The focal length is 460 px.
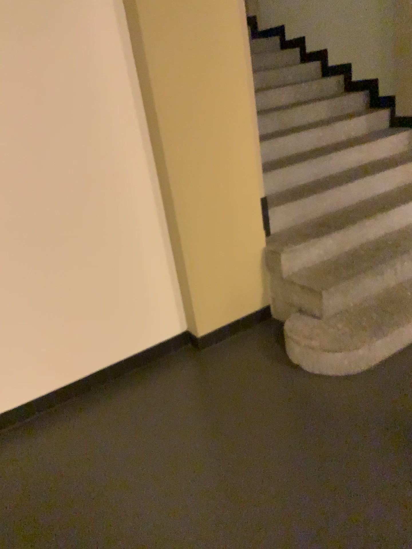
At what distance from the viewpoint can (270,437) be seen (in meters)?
1.93

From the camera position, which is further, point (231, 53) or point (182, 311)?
point (182, 311)

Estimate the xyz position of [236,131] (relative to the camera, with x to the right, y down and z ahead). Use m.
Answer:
(0.16, -0.72, 2.42)

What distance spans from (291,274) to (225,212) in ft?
1.70

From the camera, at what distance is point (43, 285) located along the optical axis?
219 cm

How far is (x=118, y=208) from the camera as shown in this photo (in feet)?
7.58

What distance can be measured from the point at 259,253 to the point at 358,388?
3.06 feet

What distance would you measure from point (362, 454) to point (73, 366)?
1.44 m

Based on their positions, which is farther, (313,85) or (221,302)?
(313,85)

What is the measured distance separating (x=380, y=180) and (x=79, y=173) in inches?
87.2

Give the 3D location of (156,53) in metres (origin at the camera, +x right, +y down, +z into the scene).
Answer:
(-0.22, -0.98, 2.10)

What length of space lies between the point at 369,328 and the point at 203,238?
965mm

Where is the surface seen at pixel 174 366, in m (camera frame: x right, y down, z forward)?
(-0.17, 0.54, 2.55)

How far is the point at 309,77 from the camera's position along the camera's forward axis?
175 inches

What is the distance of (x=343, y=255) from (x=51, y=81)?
1.83 m

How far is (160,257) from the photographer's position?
2494 mm

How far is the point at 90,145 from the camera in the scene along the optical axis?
2156 mm

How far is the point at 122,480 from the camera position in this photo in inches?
72.2

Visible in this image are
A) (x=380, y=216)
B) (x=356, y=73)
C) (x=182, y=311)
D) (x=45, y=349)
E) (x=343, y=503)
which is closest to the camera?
(x=343, y=503)

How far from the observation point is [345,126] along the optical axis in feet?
12.6

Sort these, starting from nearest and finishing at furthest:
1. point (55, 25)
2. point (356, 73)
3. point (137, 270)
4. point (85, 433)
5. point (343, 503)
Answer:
point (343, 503)
point (55, 25)
point (85, 433)
point (137, 270)
point (356, 73)

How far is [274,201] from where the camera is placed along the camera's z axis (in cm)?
313

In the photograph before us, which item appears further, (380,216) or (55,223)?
(380,216)
